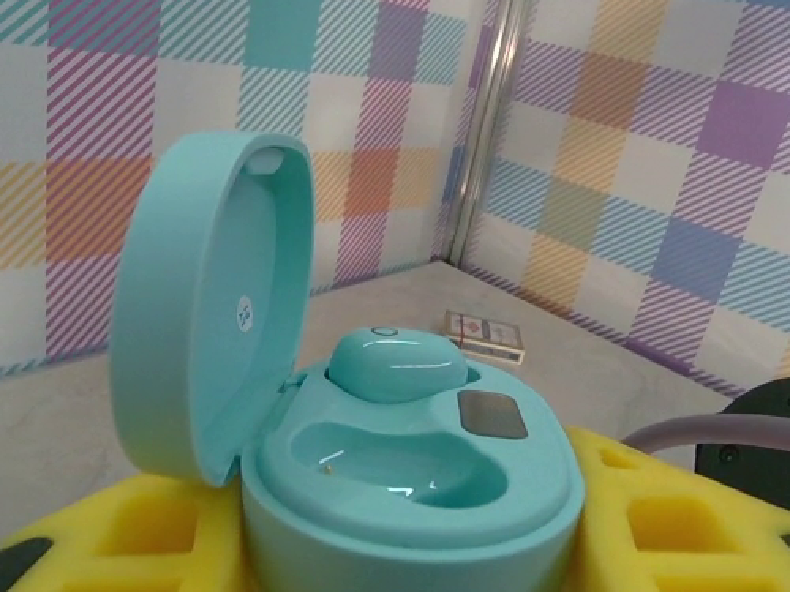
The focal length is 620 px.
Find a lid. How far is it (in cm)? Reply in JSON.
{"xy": [176, 307], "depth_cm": 5.3}
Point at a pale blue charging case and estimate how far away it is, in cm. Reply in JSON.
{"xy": [331, 483], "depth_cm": 6.1}
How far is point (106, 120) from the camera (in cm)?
51.1
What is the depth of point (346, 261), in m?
0.82
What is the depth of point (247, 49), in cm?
59.2
